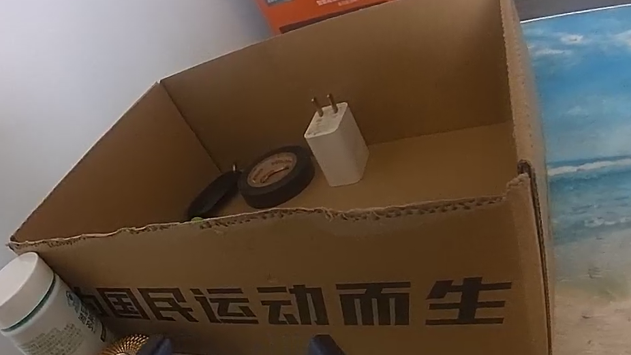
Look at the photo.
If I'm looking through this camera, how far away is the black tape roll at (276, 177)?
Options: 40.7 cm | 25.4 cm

40.7 cm

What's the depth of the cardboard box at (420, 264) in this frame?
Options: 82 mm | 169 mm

169 mm

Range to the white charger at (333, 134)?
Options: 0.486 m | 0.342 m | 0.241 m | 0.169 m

0.342 m

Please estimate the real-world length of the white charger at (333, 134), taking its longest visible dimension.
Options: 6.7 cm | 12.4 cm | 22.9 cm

6.7 cm

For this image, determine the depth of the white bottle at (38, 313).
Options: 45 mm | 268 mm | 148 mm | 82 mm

268 mm

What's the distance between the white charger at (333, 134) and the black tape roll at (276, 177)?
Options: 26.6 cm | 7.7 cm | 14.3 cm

7.7 cm

